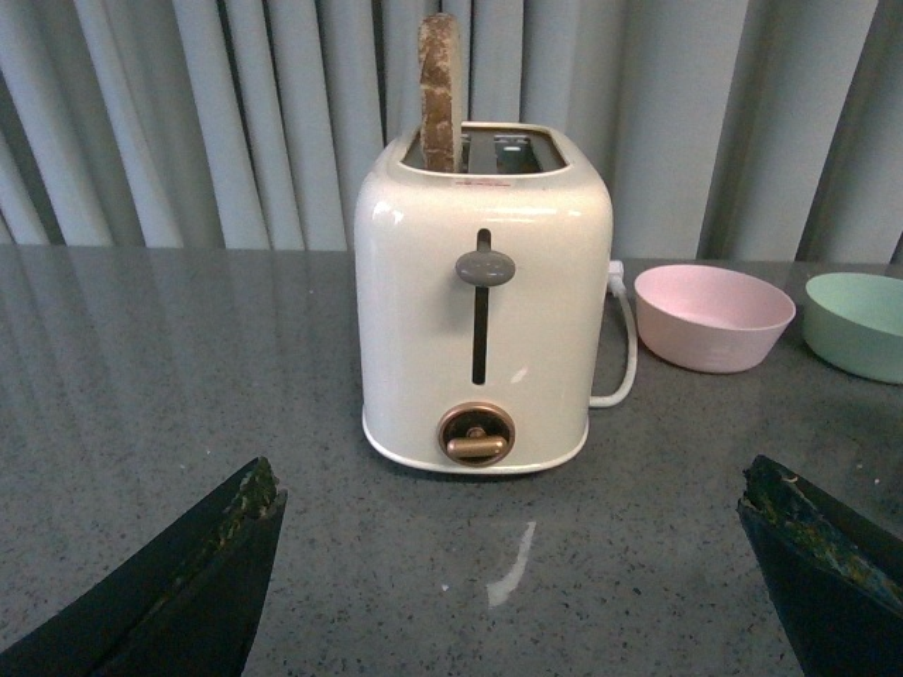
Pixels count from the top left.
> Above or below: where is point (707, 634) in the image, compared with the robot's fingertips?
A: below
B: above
A
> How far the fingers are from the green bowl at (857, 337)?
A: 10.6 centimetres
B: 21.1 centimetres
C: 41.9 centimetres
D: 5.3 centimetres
C
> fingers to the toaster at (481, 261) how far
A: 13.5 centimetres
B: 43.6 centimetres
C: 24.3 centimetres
A
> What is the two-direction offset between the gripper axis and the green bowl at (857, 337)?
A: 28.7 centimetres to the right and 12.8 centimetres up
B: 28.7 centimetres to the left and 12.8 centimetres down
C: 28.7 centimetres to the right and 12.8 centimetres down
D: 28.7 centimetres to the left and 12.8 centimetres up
C
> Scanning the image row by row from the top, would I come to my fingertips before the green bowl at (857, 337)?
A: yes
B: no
B
